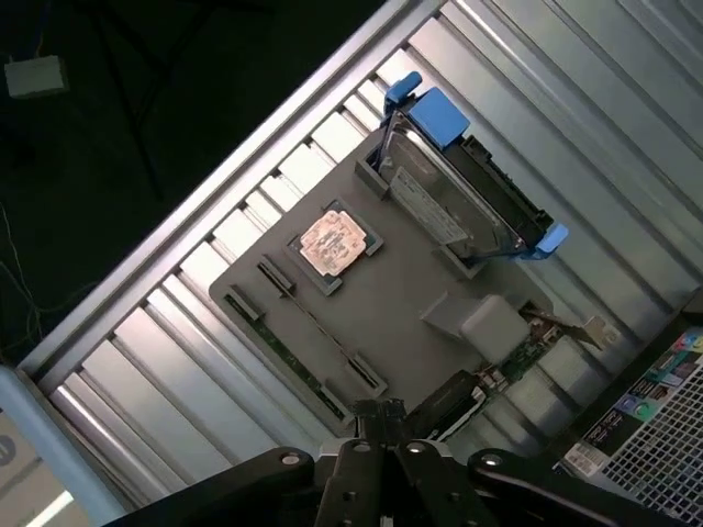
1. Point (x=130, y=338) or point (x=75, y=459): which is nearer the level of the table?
It's point (x=130, y=338).
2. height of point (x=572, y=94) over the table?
Its height is 0.0 cm.
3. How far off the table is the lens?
The camera is at 37.2 cm.
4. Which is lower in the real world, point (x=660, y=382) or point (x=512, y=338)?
It's point (x=660, y=382).
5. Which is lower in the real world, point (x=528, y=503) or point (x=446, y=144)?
Point (x=446, y=144) is lower.
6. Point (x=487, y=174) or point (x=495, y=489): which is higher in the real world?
It's point (x=495, y=489).
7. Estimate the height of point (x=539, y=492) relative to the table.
Its height is 28.5 cm.
